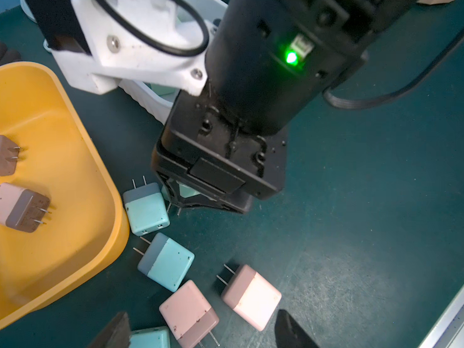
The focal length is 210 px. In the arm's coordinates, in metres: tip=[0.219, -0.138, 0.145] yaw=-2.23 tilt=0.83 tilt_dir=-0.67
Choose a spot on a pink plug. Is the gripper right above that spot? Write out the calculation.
Pink plug: at (185, 309)
Going straight down, the gripper lands at: (201, 292)
Gap right in the image ≈ -0.015 m
Gap up in the image ≈ -0.014 m
Image right, in the arm's axes = (cos(yaw), sin(yaw)) = (cos(-2.23), sin(-2.23)) = (-0.612, -0.790)
Image up, in the arm's axes = (-sin(yaw), cos(yaw)) = (0.790, -0.612)
Move = gap right × image right + gap up × image up = -0.015 × (-0.612, -0.790) + (-0.014) × (0.790, -0.612) = (-0.002, 0.020) m
Target = tip + move = (0.219, -0.138) + (-0.002, 0.020) = (0.217, -0.118) m
Length of the move = √((-0.002)² + 0.020²) = 0.02010 m
Lined up (within 0.02 m)? 0.02010 ≥ 0.02, so no
